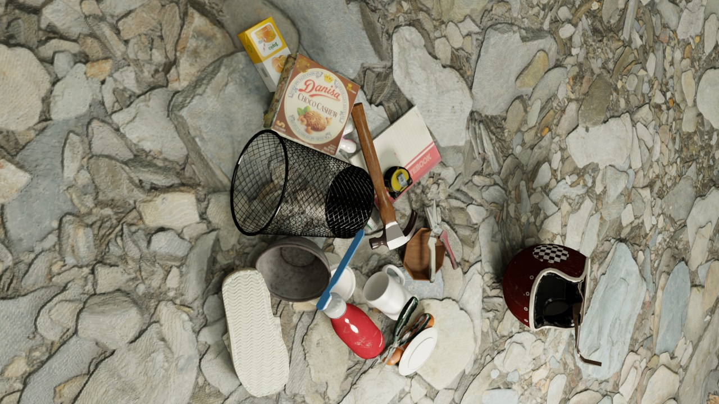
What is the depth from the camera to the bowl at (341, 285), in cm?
105.7
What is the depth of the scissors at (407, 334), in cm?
112.0
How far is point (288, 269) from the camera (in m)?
0.95
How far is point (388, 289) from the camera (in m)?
1.11
